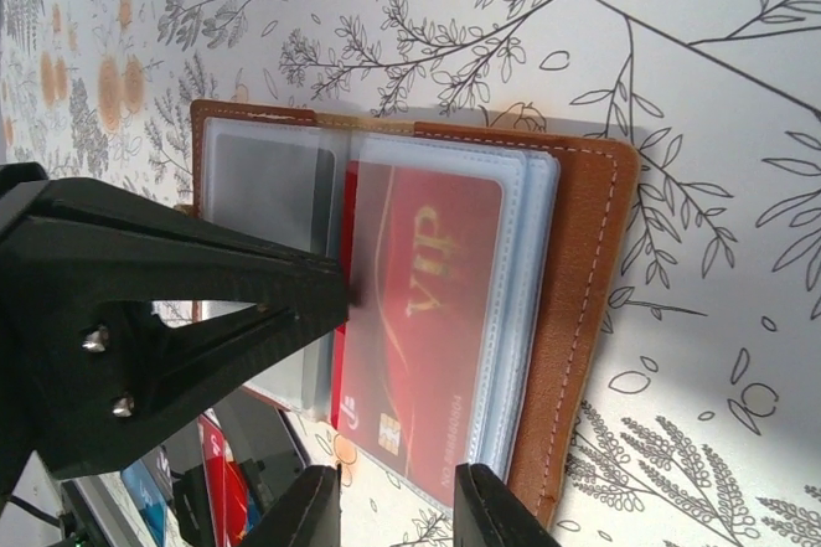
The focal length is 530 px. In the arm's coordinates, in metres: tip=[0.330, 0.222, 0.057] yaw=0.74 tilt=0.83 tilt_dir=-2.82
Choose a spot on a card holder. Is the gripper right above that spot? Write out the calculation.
Card holder: pixel (538, 369)
Where the gripper would land: (535, 428)
Gap right in the image ≈ 0.001 m
Gap up in the image ≈ 0.014 m
Image right, in the arm's axes = (cos(yaw), sin(yaw)) = (cos(0.74), sin(0.74)) = (0.738, 0.674)
Image up, in the arm's axes = (-sin(yaw), cos(yaw)) = (-0.674, 0.738)
Move = gap right · image right + gap up · image up = 0.001 · (0.738, 0.674) + 0.014 · (-0.674, 0.738) = (-0.009, 0.011) m
Goal = tip + move = (0.330, 0.222) + (-0.009, 0.011) = (0.321, 0.233) m
Distance to move = √((-0.009)² + 0.011²) = 0.014 m
Lined up (within 0.02 m)? 0.014 < 0.02, so yes
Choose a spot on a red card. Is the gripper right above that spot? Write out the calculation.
Red card: pixel (424, 222)
Where the gripper would land: (535, 428)
Gap right in the image ≈ -0.028 m
Gap up in the image ≈ 0.048 m
Image right, in the arm's axes = (cos(yaw), sin(yaw)) = (cos(0.74), sin(0.74)) = (0.738, 0.674)
Image up, in the arm's axes = (-sin(yaw), cos(yaw)) = (-0.674, 0.738)
Move = gap right · image right + gap up · image up = -0.028 · (0.738, 0.674) + 0.048 · (-0.674, 0.738) = (-0.053, 0.017) m
Goal = tip + move = (0.330, 0.222) + (-0.053, 0.017) = (0.277, 0.239) m
Distance to move = √((-0.053)² + 0.017²) = 0.056 m
Lined up (within 0.02 m)? 0.056 ≥ 0.02, so no
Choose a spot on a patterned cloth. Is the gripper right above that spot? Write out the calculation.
Patterned cloth: pixel (743, 483)
Where the gripper would land: (535, 428)
Gap right in the image ≈ 0.040 m
Gap up in the image ≈ -0.002 m
Image right, in the arm's axes = (cos(yaw), sin(yaw)) = (cos(0.74), sin(0.74)) = (0.738, 0.674)
Image up, in the arm's axes = (-sin(yaw), cos(yaw)) = (-0.674, 0.738)
Move = gap right · image right + gap up · image up = 0.040 · (0.738, 0.674) + (-0.002) · (-0.674, 0.738) = (0.031, 0.025) m
Goal = tip + move = (0.330, 0.222) + (0.031, 0.025) = (0.361, 0.247) m
Distance to move = √(0.031² + 0.025²) = 0.040 m
Lined up (within 0.02 m)? 0.040 ≥ 0.02, so no
